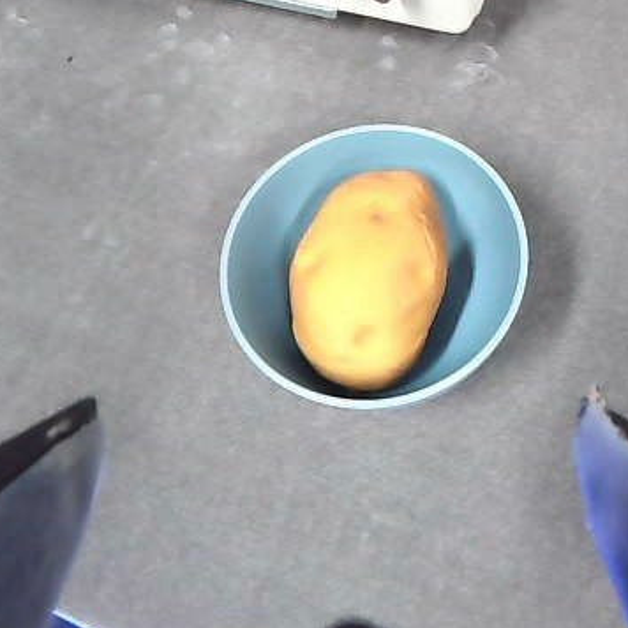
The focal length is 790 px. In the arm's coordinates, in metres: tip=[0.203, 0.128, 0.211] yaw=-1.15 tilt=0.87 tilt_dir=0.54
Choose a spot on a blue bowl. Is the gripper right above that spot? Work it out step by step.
Blue bowl: at (489, 251)
Where the gripper would land: (409, 575)
Offset right in the image ~ 0.039 m
Offset up in the image ~ 0.122 m
Image right, in the arm's axes = (cos(yaw), sin(yaw)) = (cos(-1.15), sin(-1.15)) = (0.408, -0.913)
Image up, in the arm's axes = (-sin(yaw), cos(yaw)) = (0.913, 0.408)
Move = offset right * image right + offset up * image up = 0.039 * (0.408, -0.913) + 0.122 * (0.913, 0.408) = (0.127, 0.014) m
Target = tip + move = (0.203, 0.128) + (0.127, 0.014) = (0.330, 0.142) m
Distance to move = sqrt(0.127**2 + 0.014**2) = 0.128 m
Lined up (within 0.02 m)? 0.128 >= 0.02, so no
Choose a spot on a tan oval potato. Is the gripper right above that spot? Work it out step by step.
Tan oval potato: at (367, 277)
Where the gripper would land: (409, 575)
Offset right in the image ~ -0.009 m
Offset up in the image ~ 0.099 m
Image right, in the arm's axes = (cos(yaw), sin(yaw)) = (cos(-1.15), sin(-1.15)) = (0.408, -0.913)
Image up, in the arm's axes = (-sin(yaw), cos(yaw)) = (0.913, 0.408)
Move = offset right * image right + offset up * image up = -0.009 * (0.408, -0.913) + 0.099 * (0.913, 0.408) = (0.087, 0.049) m
Target = tip + move = (0.203, 0.128) + (0.087, 0.049) = (0.290, 0.177) m
Distance to move = sqrt(0.087**2 + 0.049**2) = 0.100 m
Lined up (within 0.02 m)? 0.100 >= 0.02, so no
